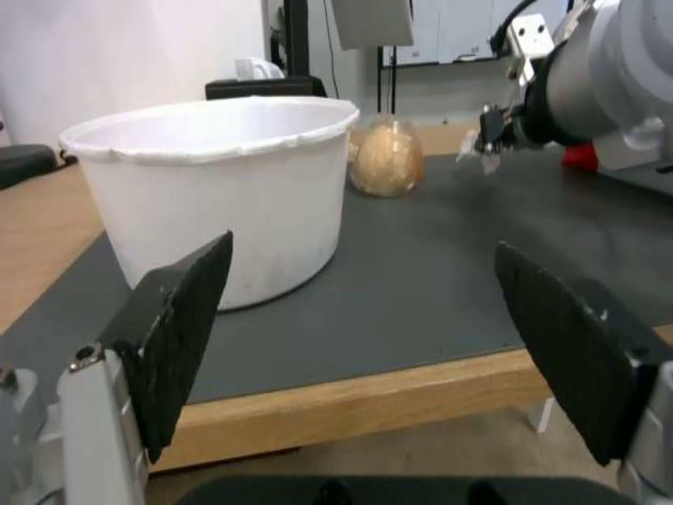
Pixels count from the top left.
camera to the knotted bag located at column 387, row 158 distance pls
39.3 cm
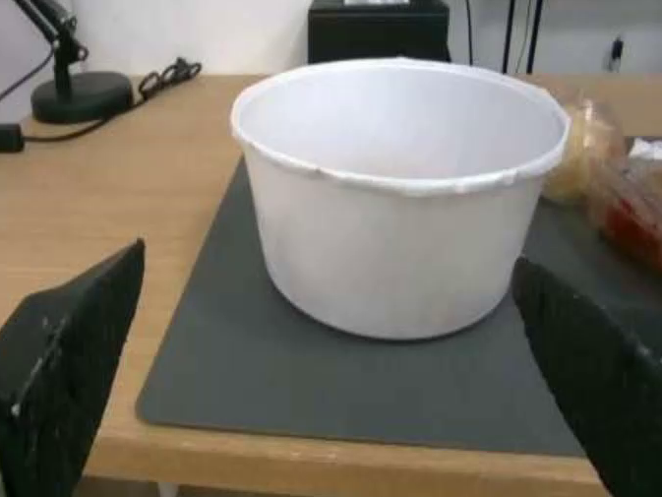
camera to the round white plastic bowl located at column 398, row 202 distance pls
25.0 cm
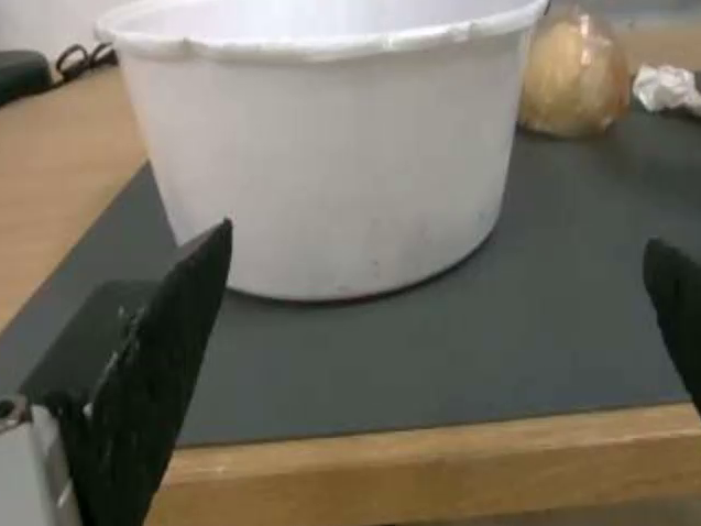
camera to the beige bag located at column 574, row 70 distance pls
36.6 cm
